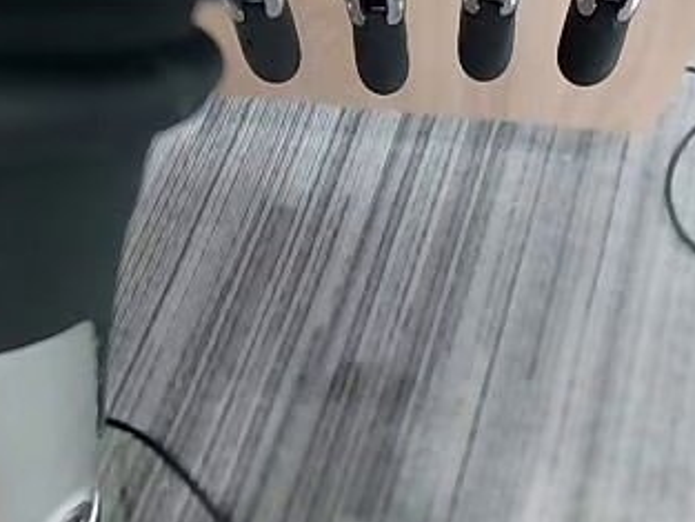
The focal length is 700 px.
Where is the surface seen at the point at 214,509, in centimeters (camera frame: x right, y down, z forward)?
(-9.8, 18.1, 51.7)

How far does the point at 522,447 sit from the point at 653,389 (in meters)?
0.109

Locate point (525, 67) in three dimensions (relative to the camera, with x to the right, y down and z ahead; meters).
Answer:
(0.127, -0.139, 0.498)

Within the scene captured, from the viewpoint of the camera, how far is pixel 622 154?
23.52 inches

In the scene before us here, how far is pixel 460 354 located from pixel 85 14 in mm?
516

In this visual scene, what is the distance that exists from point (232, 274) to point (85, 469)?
518 mm

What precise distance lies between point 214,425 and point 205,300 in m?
0.100

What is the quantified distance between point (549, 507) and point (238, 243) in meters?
0.315

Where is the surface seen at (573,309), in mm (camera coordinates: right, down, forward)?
(178, 38, 552)

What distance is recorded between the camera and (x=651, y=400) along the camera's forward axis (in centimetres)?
52.5

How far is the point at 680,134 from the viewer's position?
0.601m

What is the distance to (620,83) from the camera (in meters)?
0.498

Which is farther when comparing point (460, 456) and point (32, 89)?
point (460, 456)

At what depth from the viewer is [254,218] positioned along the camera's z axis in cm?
59.7

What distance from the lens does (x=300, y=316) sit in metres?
0.564

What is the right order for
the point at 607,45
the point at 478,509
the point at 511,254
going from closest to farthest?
the point at 607,45 → the point at 478,509 → the point at 511,254

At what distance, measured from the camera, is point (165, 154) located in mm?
625

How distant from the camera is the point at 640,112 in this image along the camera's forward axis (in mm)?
528

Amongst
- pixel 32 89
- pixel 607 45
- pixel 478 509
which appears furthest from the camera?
pixel 478 509

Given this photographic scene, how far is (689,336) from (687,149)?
16.5cm

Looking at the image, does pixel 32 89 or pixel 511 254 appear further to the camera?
pixel 511 254

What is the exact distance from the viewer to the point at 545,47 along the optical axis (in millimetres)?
474

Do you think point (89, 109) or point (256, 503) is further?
point (256, 503)
